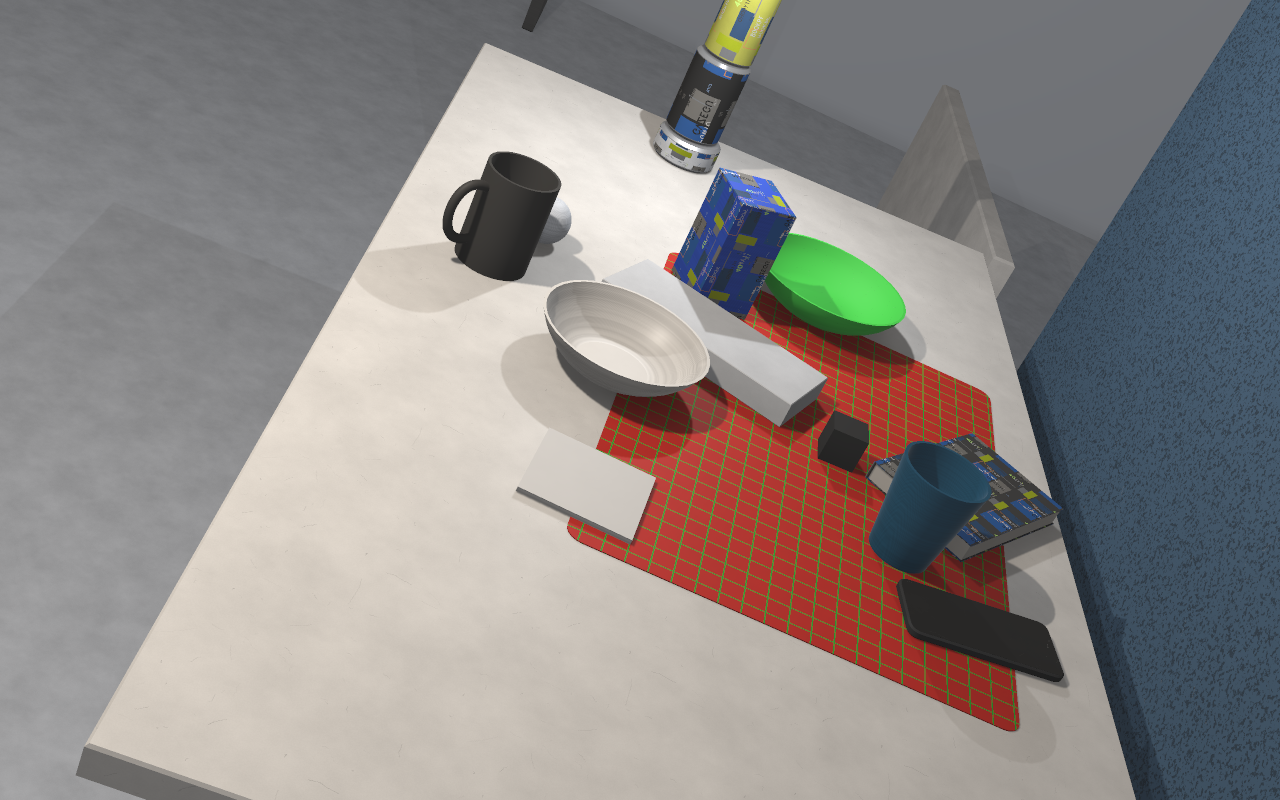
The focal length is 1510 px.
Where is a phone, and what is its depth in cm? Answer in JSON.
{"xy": [978, 630], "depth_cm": 131.4}
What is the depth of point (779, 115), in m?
4.660
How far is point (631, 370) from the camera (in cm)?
145.5
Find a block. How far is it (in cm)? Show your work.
Position in the image: (843, 441)
Endpoints: (833, 464), (853, 418)
Span in the image = √((853 − 833)² + (464 − 418)²) = 50 px
True span ≈ 4.9 cm
Depth = focal length × true span / span in the image = 1510 × 4.9 / 50 = 148.0 cm
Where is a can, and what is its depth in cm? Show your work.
Position in the image: (684, 151)
Endpoints: (655, 137), (714, 162)
Span in the image = √((714 − 655)² + (162 − 137)²) = 64 px
True span ≈ 8.2 cm
Depth = focal length × true span / span in the image = 1510 × 8.2 / 64 = 193.5 cm
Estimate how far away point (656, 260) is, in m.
1.690
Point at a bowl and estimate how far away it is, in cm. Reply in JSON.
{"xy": [833, 288], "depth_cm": 179.4}
